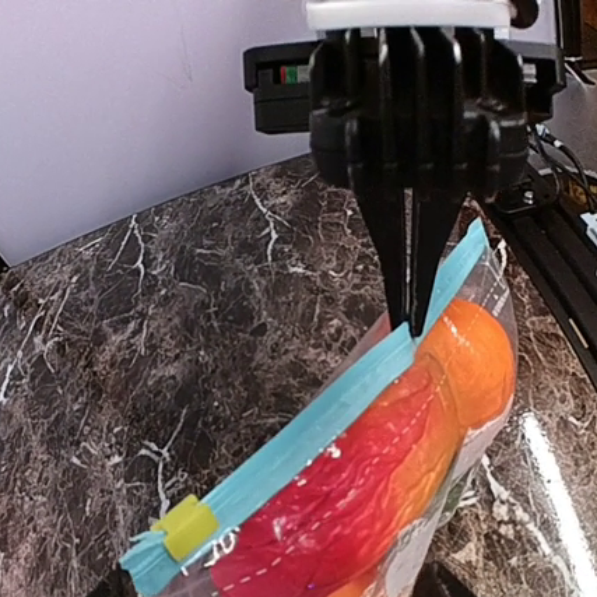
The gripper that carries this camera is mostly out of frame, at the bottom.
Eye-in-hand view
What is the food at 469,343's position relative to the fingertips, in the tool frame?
81 mm to the right, 9 mm up, 109 mm forward

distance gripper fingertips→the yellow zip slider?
32 mm

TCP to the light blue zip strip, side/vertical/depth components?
22 mm to the right, 12 mm up, 61 mm forward

